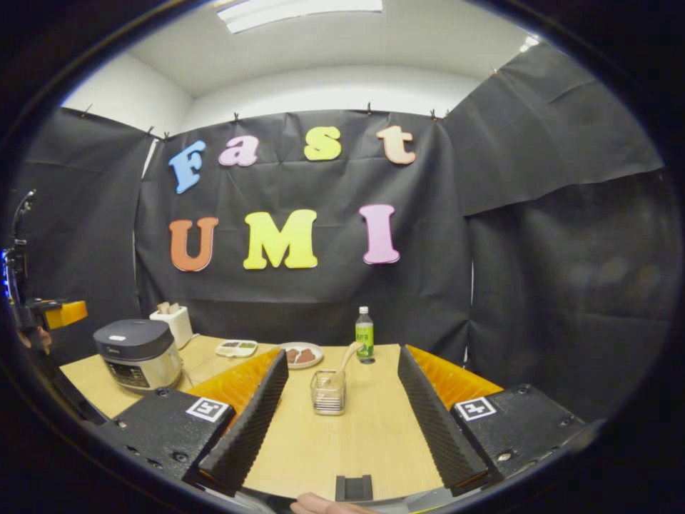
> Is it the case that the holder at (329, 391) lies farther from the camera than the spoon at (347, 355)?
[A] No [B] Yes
[A] No
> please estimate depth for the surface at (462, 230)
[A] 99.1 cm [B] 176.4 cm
[A] 99.1 cm
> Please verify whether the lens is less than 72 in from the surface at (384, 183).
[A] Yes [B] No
[A] Yes
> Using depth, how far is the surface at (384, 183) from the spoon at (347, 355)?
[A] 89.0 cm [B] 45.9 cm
[A] 89.0 cm
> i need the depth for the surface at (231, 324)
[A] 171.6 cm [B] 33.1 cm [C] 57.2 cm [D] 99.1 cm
[D] 99.1 cm
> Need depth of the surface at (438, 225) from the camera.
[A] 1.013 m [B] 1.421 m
[A] 1.013 m
